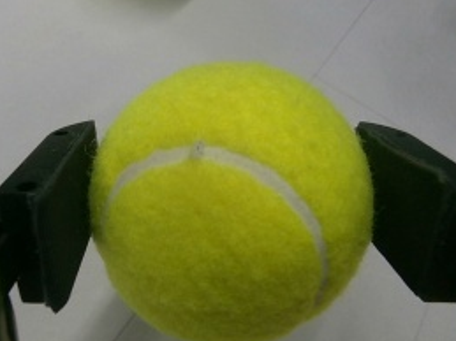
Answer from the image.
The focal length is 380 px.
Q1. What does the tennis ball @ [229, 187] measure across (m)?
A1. 0.066 m.

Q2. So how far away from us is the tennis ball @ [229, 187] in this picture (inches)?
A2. 2.9 in.

